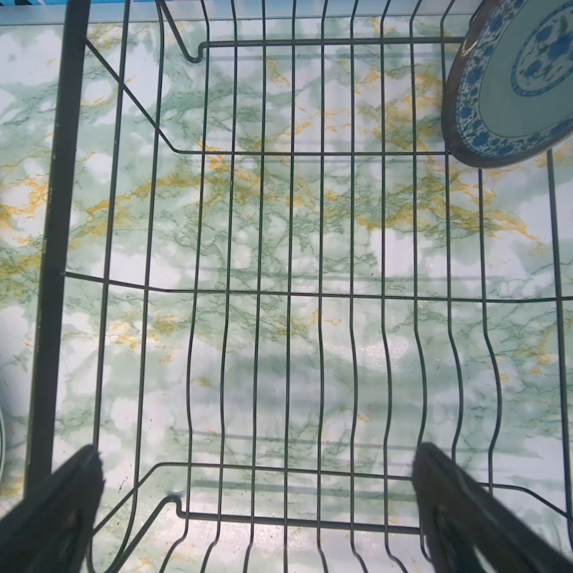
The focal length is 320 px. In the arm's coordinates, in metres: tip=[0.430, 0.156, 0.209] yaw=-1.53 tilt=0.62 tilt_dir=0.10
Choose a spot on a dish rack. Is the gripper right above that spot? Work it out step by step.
Dish rack: at (53, 198)
Where the gripper would land: (259, 377)
Gap right in the picture ≈ -0.097 m
Gap up in the picture ≈ 0.095 m
Picture right, in the arm's axes = (cos(yaw), sin(yaw)) = (cos(-1.53), sin(-1.53)) = (0.041, -0.999)
Picture up, in the arm's axes = (-sin(yaw), cos(yaw)) = (0.999, 0.041)
Move = gap right × picture right + gap up × picture up = -0.097 × (0.041, -0.999) + 0.095 × (0.999, 0.041) = (0.091, 0.101) m
Target = tip + move = (0.430, 0.156) + (0.091, 0.101) = (0.521, 0.257) m
Length of the move = √(0.091² + 0.101²) = 0.136 m
Lined up (within 0.02 m)? 0.136 ≥ 0.02, so no
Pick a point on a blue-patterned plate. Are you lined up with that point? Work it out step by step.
Blue-patterned plate: at (546, 79)
Where the gripper would land: (259, 377)
Gap right in the picture ≈ 0.196 m
Gap up in the picture ≈ 0.199 m
Picture right, in the arm's axes = (cos(yaw), sin(yaw)) = (cos(-1.53), sin(-1.53)) = (0.041, -0.999)
Picture up, in the arm's axes = (-sin(yaw), cos(yaw)) = (0.999, 0.041)
Move = gap right × picture right + gap up × picture up = 0.196 × (0.041, -0.999) + 0.199 × (0.999, 0.041) = (0.207, -0.188) m
Target = tip + move = (0.430, 0.156) + (0.207, -0.188) = (0.637, -0.032) m
Length of the move = √(0.207² + (-0.188)²) = 0.280 m
Lined up (within 0.02 m)? 0.280 ≥ 0.02, so no
